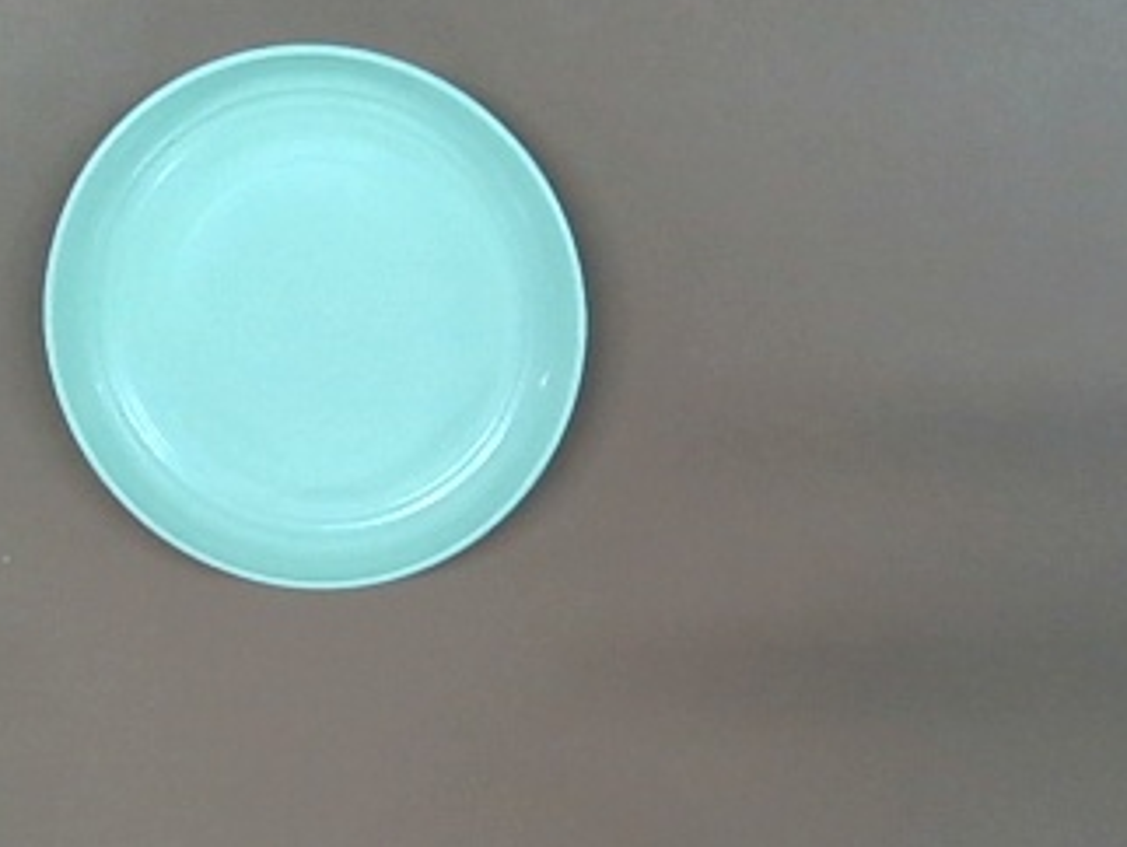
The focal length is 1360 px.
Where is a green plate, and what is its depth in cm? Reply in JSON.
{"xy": [320, 320], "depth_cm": 51.7}
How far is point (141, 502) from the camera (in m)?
0.52
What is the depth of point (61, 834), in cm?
59.6
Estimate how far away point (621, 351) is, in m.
0.53
